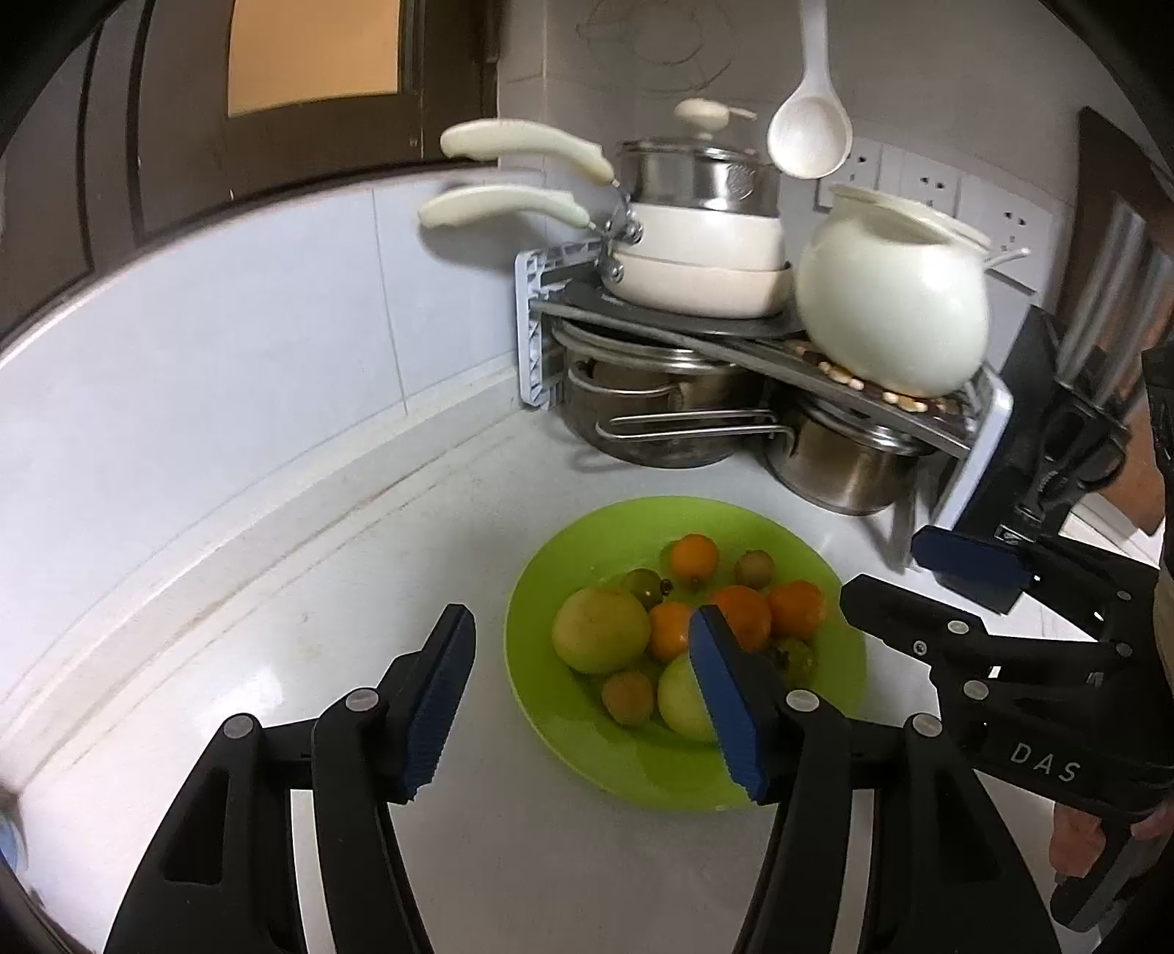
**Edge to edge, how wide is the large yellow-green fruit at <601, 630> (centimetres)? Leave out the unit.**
5.0

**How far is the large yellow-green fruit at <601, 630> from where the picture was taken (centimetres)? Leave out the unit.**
22.0

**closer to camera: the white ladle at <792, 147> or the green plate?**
green plate

